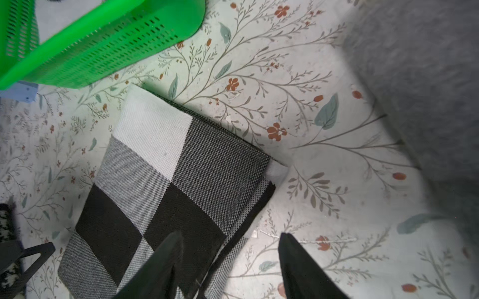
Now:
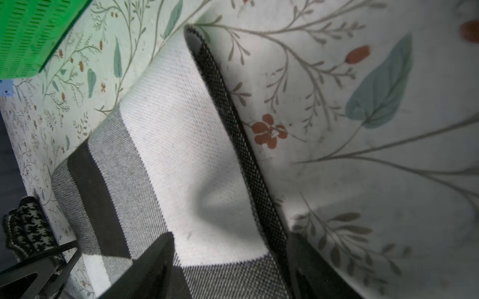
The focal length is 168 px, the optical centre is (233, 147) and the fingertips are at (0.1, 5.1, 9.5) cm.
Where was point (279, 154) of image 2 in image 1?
[282, 144]
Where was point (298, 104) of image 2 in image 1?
[293, 118]
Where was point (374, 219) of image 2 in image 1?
[330, 174]
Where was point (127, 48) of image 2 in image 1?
[184, 80]
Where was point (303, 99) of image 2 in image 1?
[295, 116]
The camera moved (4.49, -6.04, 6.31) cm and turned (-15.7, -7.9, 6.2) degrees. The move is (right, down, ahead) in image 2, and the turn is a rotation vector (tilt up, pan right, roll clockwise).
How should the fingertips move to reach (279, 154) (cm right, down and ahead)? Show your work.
Match in image 1: (282, 144)
Lens distortion: small
Without the rotation = (282, 144) rotated by (15.7, 7.9, -6.2) degrees = (308, 88)
Disparity in y = 88 - 154 = -66 px
Pixels from centre = 88 - 147 = -59 px
Depth = (focal length * move down - pixels from centre * move ahead) / disparity = (168 * (-6.04) - (-59) * 6.31) / (-66) = (-1014.72 - (-372.29)) / (-66) = -642.43 / (-66) = 9.7 cm
Right of the camera = (x - centre x) * depth / focal length = (279 - 233) * 9.7 / 168 = 2.7 cm
Down from the camera = (y - centre y) * depth / focal length = (154 - 147) * 9.7 / 168 = 0.4 cm
From the fingertips = (right, down, depth) - fingertips = (2.7, 0.4, 9.7) - (0.1, 5.1, 9.5) = (2.6, -4.7, 0.2) cm
Would the fingertips close on that exact spot? no
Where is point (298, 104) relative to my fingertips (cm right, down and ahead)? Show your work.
Match in image 1: (293, 118)
Lens distortion: small
Without the rotation = (293, 118) rotated by (15.7, 7.9, -6.2) degrees = (322, 54)
Disparity in y = 54 - 104 = -50 px
Pixels from centre = 54 - 147 = -93 px
Depth = (focal length * move down - pixels from centre * move ahead) / disparity = (168 * (-6.04) - (-93) * 6.31) / (-50) = (-1014.72 - (-586.83)) / (-50) = -427.89 / (-50) = 8.6 cm
Right of the camera ≈ 3.4 cm
Down from the camera ≈ -2.0 cm
From the fingertips = (right, down, depth) - fingertips = (3.4, -2.0, 8.6) - (0.1, 5.1, 9.5) = (3.3, -7.1, -0.9) cm
Would the fingertips close on that exact spot? no
